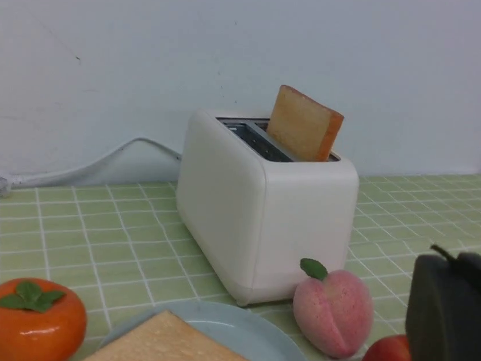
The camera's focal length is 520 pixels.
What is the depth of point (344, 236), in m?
0.549
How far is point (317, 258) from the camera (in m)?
0.542
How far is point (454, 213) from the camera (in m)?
0.958
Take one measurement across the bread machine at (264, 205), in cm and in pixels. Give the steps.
Real size ≈ 16.6 cm
Edge pixels: (248, 304), (273, 151)
Size in the image = √((273 - 248)² + (304 - 151)²) = 155 px
